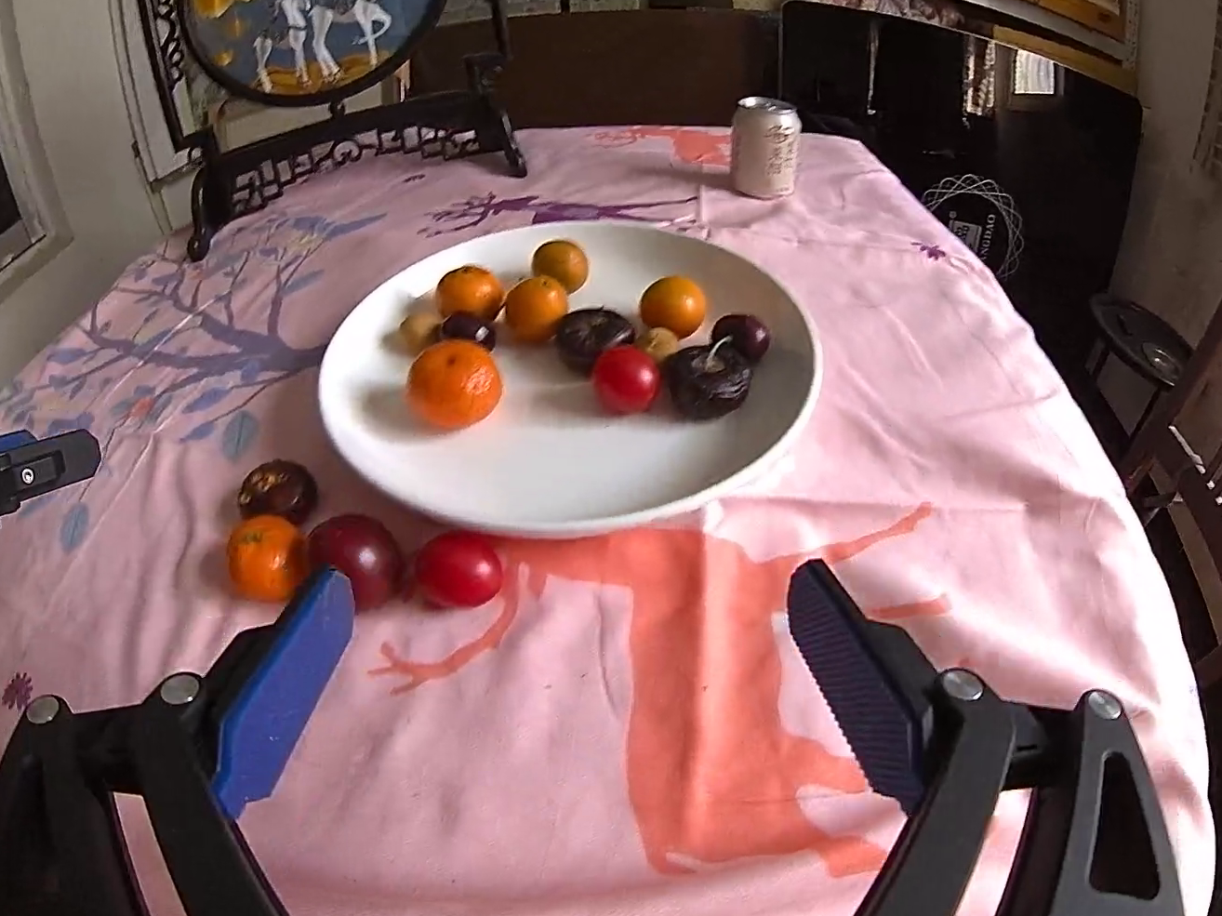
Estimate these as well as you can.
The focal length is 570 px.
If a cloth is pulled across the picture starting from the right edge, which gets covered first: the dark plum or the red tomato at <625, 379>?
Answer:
The red tomato
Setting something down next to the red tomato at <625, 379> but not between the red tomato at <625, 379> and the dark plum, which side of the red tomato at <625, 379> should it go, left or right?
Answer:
Right
